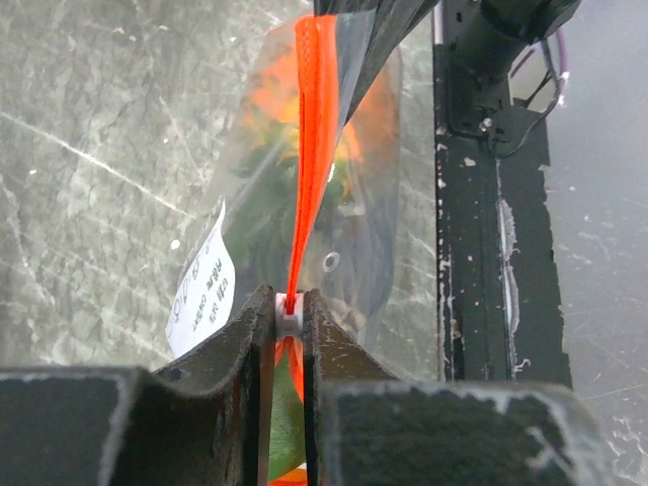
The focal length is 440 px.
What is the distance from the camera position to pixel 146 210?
1.161ft

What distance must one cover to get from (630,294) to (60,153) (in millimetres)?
526

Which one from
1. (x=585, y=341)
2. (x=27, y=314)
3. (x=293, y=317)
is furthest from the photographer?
(x=585, y=341)

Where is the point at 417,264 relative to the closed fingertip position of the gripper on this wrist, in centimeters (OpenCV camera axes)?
(9.2, 0.1, 23.6)

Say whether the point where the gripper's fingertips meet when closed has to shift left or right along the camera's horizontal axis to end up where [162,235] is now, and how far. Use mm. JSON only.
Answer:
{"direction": "left", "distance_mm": 120}

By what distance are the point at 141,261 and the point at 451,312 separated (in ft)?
0.848

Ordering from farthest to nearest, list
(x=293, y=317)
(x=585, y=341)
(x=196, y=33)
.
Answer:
1. (x=196, y=33)
2. (x=585, y=341)
3. (x=293, y=317)

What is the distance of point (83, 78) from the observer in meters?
0.384

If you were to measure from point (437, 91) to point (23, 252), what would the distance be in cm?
40.6

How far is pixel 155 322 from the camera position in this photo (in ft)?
1.064

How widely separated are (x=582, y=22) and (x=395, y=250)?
414mm

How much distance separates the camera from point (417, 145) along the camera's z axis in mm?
431

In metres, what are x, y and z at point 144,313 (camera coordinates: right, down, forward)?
(-0.136, 0.053, 0.325)

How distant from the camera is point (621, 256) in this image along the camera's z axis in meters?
0.428

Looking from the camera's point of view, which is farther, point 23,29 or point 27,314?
point 23,29

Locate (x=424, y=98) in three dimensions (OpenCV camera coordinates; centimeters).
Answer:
(10.3, -14.8, 45.3)

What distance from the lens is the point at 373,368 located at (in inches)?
3.27

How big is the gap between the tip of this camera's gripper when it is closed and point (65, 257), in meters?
0.260

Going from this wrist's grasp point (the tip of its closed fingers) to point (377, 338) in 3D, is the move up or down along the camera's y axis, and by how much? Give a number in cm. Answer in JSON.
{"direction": "down", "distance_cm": 5.9}

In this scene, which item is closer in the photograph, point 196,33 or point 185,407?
point 185,407

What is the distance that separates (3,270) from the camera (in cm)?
31.5

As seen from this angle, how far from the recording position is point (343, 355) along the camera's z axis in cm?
8.9

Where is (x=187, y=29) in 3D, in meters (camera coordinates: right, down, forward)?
(-0.135, -0.210, 0.425)

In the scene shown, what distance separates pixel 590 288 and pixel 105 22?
52.1 cm

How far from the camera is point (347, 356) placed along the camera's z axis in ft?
0.288

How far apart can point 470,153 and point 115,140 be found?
33.1cm

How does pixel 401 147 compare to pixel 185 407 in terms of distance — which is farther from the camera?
pixel 401 147
